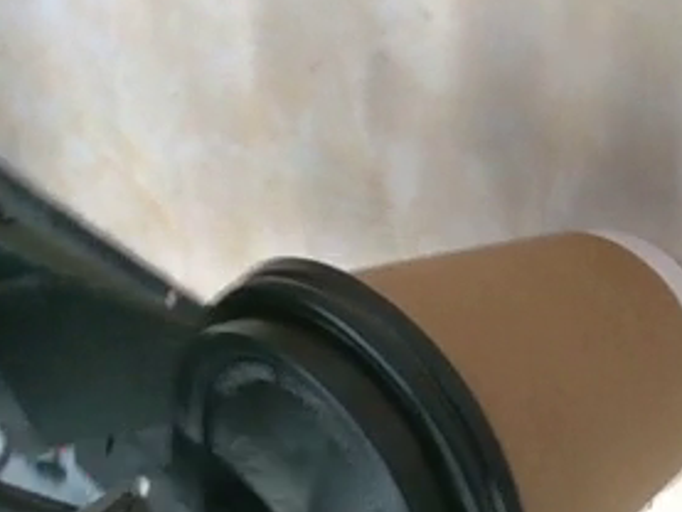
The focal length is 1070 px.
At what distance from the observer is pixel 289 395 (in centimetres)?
18.6

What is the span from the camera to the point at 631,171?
24.1 centimetres

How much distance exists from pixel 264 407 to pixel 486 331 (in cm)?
4.2

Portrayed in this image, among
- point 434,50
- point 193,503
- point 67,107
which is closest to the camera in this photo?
point 193,503

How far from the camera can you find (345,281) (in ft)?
0.62

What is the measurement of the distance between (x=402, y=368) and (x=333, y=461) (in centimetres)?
2.1

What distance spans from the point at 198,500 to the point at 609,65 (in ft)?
0.43

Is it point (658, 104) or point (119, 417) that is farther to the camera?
point (119, 417)

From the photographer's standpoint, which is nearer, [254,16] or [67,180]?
[254,16]

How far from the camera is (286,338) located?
0.19 meters

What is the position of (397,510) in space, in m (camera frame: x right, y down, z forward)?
(0.009, 0.042, 0.171)

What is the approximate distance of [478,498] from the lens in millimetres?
169

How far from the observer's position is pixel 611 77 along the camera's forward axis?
0.24m

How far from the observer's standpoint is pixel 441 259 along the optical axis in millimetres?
214

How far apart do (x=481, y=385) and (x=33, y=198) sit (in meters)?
0.39

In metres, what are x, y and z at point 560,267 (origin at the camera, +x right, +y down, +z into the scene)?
(0.045, 0.002, 0.217)

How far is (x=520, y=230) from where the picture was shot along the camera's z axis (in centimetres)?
27.5

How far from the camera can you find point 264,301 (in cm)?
19.7

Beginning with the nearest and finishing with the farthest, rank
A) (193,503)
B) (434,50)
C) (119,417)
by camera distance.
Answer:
(193,503) < (119,417) < (434,50)

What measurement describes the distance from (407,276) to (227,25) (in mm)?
180

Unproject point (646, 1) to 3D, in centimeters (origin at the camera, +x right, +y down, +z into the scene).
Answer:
(6.5, -5.4, 22.8)

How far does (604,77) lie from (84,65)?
258 millimetres

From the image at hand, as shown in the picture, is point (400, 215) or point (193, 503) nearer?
point (193, 503)
